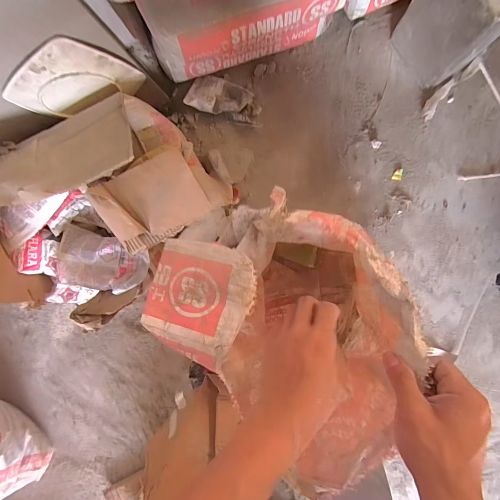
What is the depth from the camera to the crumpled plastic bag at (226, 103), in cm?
72.8
